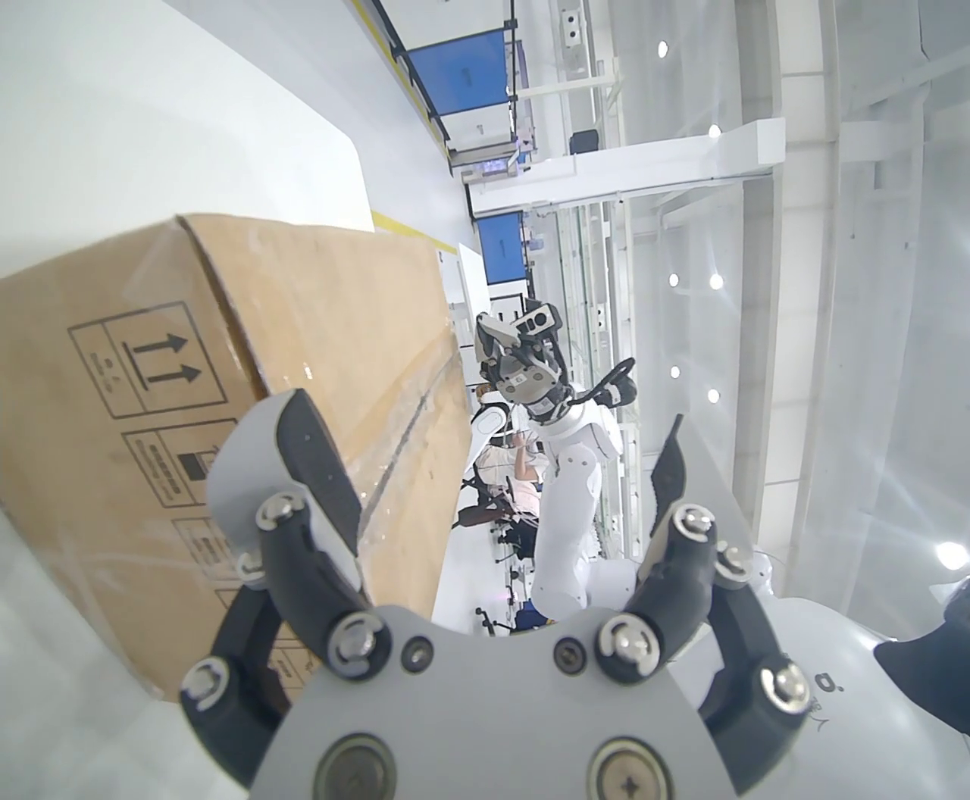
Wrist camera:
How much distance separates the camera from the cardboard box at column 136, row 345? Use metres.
0.112 metres.
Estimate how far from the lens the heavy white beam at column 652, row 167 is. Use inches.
176.3 inches.
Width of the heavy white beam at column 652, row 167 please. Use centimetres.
59.9 centimetres.
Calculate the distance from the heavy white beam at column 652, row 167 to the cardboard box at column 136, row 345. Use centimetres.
566.4 centimetres.
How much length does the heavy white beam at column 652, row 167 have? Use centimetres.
390.8 centimetres.
